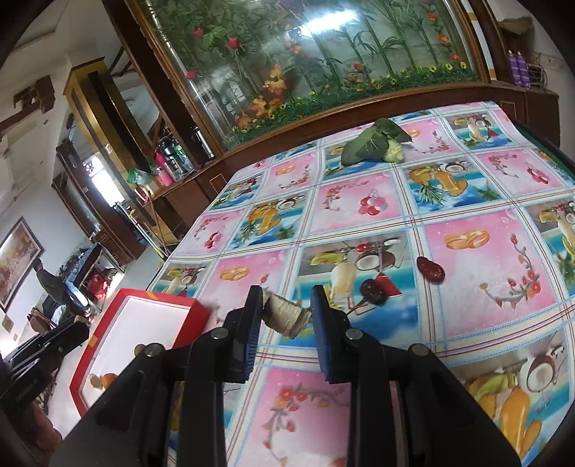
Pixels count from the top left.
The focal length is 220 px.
Question: what depth is the spot at [178, 118] at
Round it.
Answer: 134 cm

Question: The spot at [454, 153] — depth? Round it.
Answer: 27 cm

Question: What depth would a depth sensor at the camera report for the spot at [166, 96]? Round it.
Answer: 124 cm

